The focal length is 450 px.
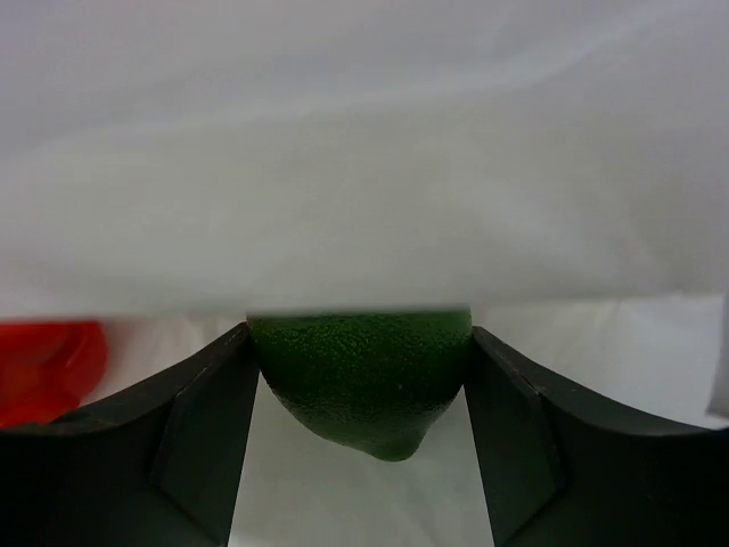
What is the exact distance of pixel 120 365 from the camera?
0.184 m

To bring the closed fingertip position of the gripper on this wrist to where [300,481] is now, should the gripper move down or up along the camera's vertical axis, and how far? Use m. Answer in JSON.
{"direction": "down", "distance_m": 0.056}

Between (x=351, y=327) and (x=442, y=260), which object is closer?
(x=351, y=327)

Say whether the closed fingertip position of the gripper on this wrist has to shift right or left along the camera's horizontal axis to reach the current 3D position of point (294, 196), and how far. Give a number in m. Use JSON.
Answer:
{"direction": "left", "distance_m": 0.029}

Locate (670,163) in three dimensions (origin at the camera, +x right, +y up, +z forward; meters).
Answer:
(0.128, 0.045, 0.183)

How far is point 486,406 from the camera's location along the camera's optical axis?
0.111 meters

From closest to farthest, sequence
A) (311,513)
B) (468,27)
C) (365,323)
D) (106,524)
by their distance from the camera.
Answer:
(106,524) → (365,323) → (311,513) → (468,27)

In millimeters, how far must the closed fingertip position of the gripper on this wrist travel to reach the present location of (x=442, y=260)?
57

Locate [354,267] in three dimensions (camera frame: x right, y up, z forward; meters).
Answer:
(-0.002, 0.002, 0.189)

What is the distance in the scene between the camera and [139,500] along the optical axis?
0.221ft

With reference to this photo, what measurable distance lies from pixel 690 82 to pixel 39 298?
0.980ft

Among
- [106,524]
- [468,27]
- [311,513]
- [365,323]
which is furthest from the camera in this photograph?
[468,27]

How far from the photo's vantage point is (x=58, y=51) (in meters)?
0.230

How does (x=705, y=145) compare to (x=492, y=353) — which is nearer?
(x=492, y=353)

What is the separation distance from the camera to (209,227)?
20.0 cm

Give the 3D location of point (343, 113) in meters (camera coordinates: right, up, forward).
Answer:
(-0.008, 0.074, 0.209)

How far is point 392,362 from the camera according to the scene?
0.111m

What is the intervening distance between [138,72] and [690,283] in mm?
263

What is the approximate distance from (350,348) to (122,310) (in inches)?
4.99

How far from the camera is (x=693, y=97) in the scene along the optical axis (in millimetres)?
188

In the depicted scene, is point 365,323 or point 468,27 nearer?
point 365,323

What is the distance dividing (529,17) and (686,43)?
68 mm

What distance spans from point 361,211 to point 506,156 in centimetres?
6.7

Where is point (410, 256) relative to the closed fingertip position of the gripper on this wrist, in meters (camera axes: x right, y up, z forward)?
(0.021, 0.027, 0.039)

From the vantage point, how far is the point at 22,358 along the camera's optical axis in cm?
16.2

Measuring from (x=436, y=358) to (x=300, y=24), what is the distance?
7.39 inches

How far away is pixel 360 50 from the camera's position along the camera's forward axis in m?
0.217
